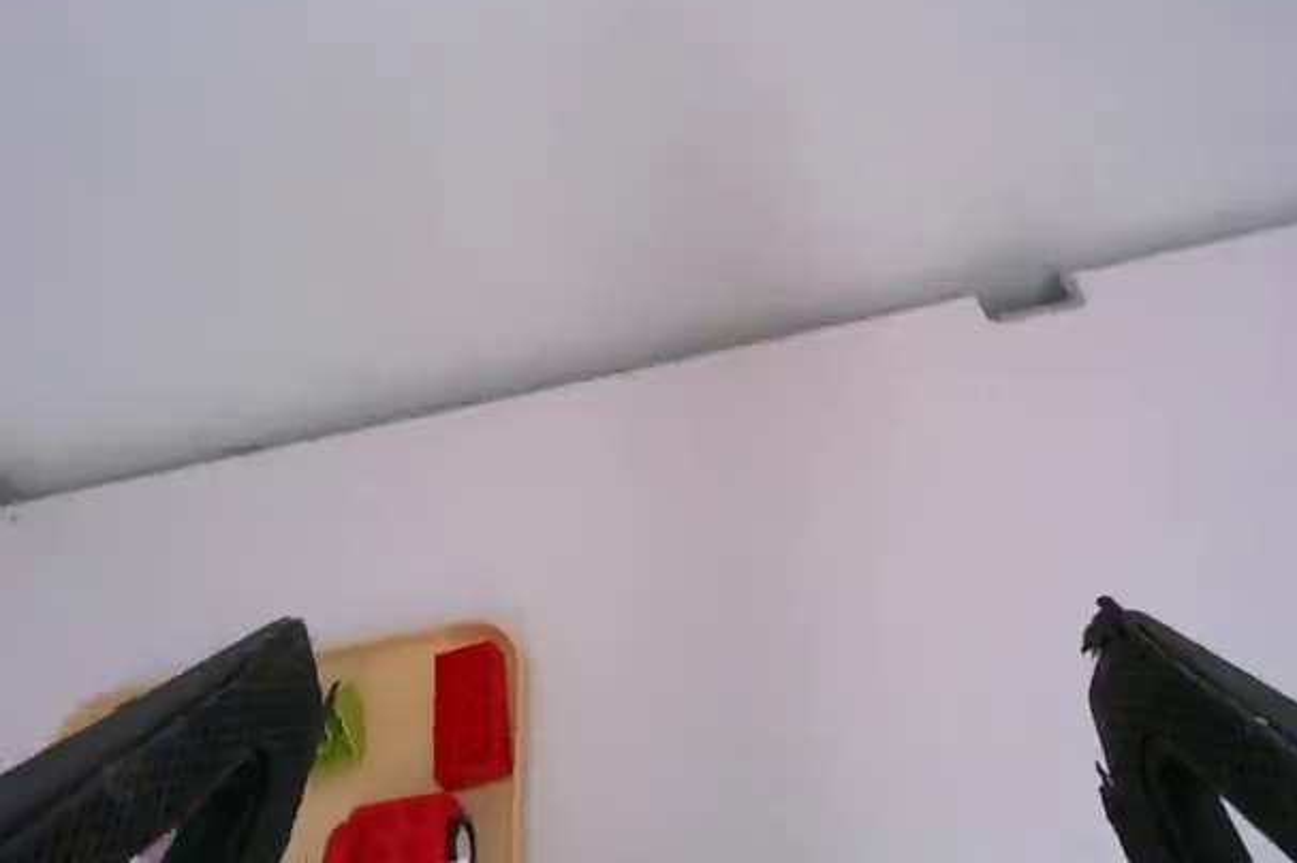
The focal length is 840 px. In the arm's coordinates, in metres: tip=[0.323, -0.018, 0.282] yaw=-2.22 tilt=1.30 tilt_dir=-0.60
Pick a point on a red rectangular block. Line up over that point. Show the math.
Red rectangular block: at (473, 714)
Where the gripper would land: below the picture
Offset right in the picture ≈ -0.167 m
Offset up in the picture ≈ 0.138 m
Picture right, in the arm's axes = (cos(yaw), sin(yaw)) = (cos(-2.22), sin(-2.22)) = (-0.605, -0.797)
Picture up, in the arm's axes = (-sin(yaw), cos(yaw)) = (0.797, -0.605)
Move = offset right × picture right + offset up × picture up = -0.167 × (-0.605, -0.797) + 0.138 × (0.797, -0.605) = (0.211, 0.050) m
Goal = tip + move = (0.323, -0.018) + (0.211, 0.050) = (0.534, 0.032) m
Distance to move = √(0.211² + 0.050²) = 0.217 m
Lined up before the move (within 0.02 m)? 0.217 ≥ 0.02, so no
